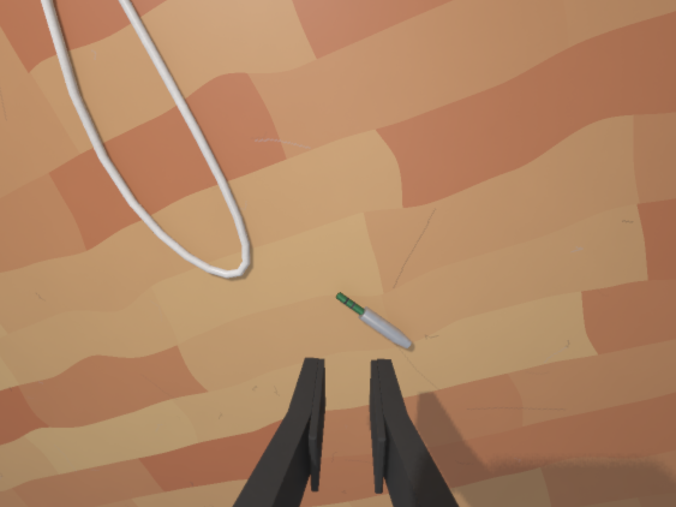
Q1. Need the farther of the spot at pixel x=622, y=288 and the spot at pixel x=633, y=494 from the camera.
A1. The spot at pixel x=633, y=494

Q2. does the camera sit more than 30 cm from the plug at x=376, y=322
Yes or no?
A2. No

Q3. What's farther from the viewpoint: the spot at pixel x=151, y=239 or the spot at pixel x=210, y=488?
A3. The spot at pixel x=210, y=488

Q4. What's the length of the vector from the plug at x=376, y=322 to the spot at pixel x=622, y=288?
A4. ~10.2 cm

